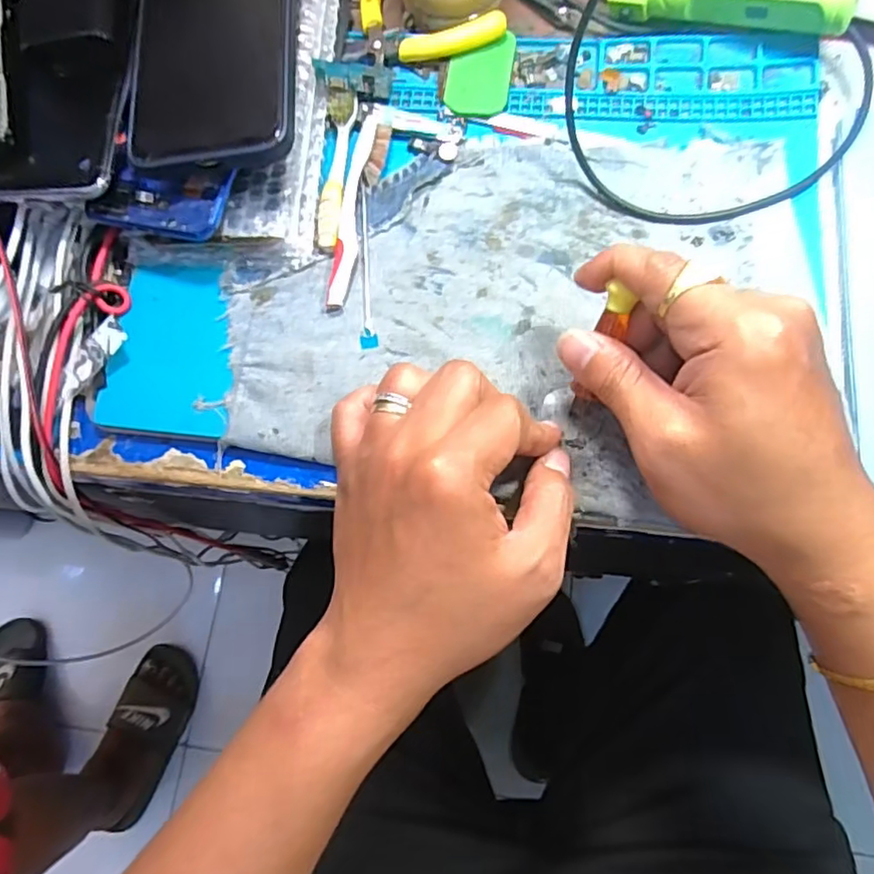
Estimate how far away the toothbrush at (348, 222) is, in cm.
31.4
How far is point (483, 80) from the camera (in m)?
0.335
